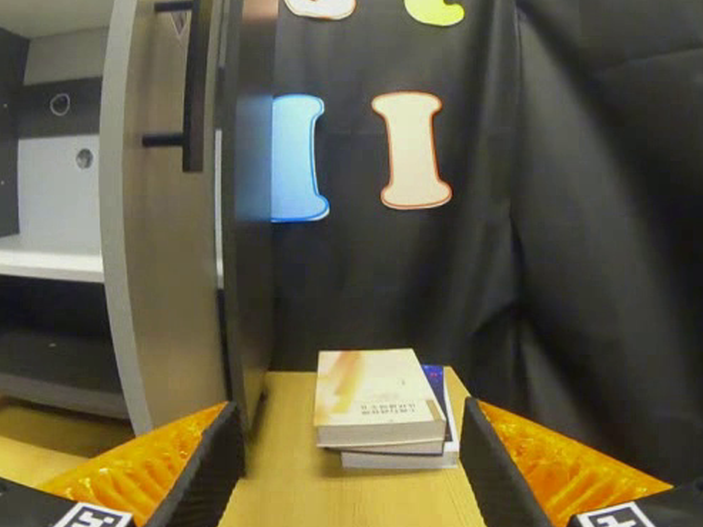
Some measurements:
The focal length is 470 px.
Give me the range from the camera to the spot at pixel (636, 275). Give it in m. That's 0.709 m.
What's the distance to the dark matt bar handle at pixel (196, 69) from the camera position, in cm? The depth is 23.1 cm.
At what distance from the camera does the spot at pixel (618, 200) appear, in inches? Roughly 29.2 in from the viewpoint.
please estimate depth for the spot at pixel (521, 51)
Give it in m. Depth: 0.970 m.
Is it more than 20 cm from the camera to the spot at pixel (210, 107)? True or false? true
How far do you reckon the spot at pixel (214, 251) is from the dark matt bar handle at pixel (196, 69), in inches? I'd say 10.2 in.
